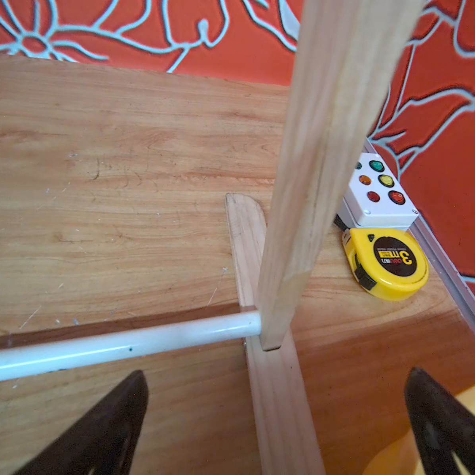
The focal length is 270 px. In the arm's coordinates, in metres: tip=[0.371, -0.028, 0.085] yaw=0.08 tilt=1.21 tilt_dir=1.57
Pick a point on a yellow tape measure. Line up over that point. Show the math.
Yellow tape measure: pixel (384, 254)
Going straight down, the gripper lands at: (256, 416)
Offset right in the image ≈ 0.091 m
Offset up in the image ≈ 0.099 m
Image right, in the arm's axes = (cos(yaw), sin(yaw)) = (cos(0.08), sin(0.08)) = (0.997, 0.080)
Image up, in the arm's axes = (-sin(yaw), cos(yaw)) = (-0.080, 0.997)
Move = offset right × image right + offset up × image up = 0.091 × (0.997, 0.080) + 0.099 × (-0.080, 0.997) = (0.083, 0.106) m
Goal = tip + move = (0.371, -0.028) + (0.083, 0.106) = (0.454, 0.078) m
Distance to move = √(0.083² + 0.106²) = 0.135 m
Lined up before moving (within 0.02 m)? 0.135 ≥ 0.02, so no
